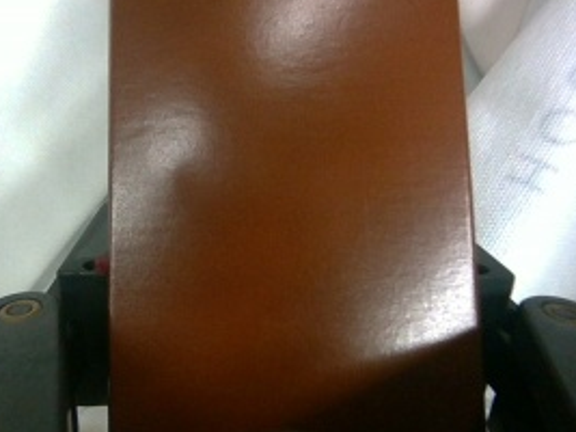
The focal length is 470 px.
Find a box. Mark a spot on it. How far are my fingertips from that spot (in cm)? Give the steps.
Where the fingertips would meet: pixel (262, 222), depth ≈ 11.2 cm
Box: pixel (292, 171), depth ≈ 7.3 cm
Forward = object depth - fingertip depth = 7.3 - 11.2 = -3.9 cm
Right of the fingertips ≈ 0.1 cm
Down from the fingertips ≈ -0.9 cm
Straight-line distance = √(forward² + right² + down²) = √((-3.9)² + 0.1² + (-0.9)²) = 4.0 cm
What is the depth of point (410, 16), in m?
0.076
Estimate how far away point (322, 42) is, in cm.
7.5
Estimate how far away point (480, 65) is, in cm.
13.5
